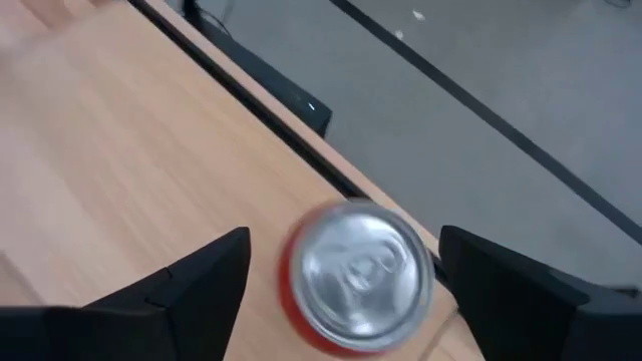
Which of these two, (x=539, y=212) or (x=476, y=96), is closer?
(x=539, y=212)

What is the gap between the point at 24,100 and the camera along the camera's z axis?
10.24 inches

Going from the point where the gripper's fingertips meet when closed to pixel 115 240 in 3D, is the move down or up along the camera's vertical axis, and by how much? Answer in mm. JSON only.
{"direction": "down", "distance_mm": 23}

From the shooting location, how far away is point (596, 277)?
119.3 centimetres

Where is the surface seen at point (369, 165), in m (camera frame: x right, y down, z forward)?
(0.192, -0.065, 1.233)

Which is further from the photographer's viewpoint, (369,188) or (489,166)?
(489,166)

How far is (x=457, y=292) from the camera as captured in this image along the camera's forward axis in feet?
0.317

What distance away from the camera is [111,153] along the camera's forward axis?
25.4 cm

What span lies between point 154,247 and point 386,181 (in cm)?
105.6

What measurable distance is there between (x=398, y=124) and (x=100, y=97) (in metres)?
1.175

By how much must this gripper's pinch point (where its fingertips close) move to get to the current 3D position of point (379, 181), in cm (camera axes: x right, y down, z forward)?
(21.6, -2.6, 110.7)

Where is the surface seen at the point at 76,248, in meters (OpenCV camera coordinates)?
(-0.171, 0.046, 0.228)

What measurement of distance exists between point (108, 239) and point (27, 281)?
5.5cm

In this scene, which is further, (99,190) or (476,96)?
(476,96)

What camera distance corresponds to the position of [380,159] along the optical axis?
4.096ft

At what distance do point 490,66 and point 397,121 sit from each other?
581 millimetres

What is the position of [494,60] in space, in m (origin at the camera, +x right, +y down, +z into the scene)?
(0.820, -0.573, 1.511)

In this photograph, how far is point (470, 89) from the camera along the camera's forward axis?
4.704 feet

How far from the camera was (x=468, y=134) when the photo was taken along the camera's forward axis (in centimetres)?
134.5

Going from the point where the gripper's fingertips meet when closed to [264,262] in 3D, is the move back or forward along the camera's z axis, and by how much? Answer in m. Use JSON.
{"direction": "forward", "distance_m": 0.129}

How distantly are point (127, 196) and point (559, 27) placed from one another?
211.7cm

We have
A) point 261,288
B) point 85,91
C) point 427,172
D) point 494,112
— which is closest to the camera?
point 261,288

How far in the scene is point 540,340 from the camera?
6.6 cm

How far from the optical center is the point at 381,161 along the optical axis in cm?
124.7

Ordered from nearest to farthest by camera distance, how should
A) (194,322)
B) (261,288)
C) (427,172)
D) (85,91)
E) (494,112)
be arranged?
(194,322) → (261,288) → (85,91) → (427,172) → (494,112)

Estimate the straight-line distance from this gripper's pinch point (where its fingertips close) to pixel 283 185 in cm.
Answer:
15.7

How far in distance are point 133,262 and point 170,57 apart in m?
0.179
